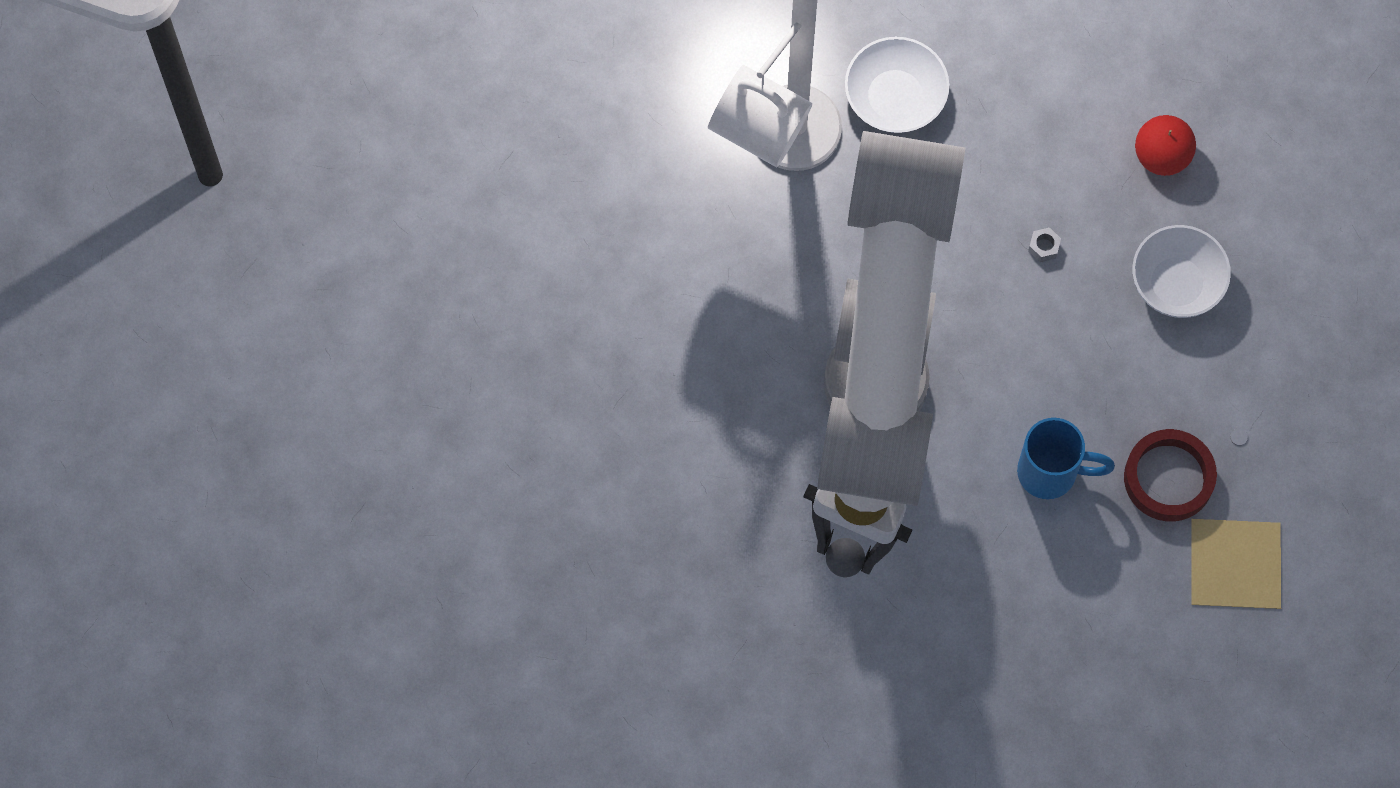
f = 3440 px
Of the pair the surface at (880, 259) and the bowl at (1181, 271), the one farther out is the bowl at (1181, 271).
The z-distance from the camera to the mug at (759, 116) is 3.6 m.
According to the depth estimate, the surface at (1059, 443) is 3.8 m from the camera.
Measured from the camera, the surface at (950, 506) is 3.8 m away.
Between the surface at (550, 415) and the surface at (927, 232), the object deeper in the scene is the surface at (550, 415).
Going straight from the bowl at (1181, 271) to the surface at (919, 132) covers 0.3 m.
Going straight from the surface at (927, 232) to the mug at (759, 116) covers 0.5 m.
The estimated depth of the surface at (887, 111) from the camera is 3.9 m.
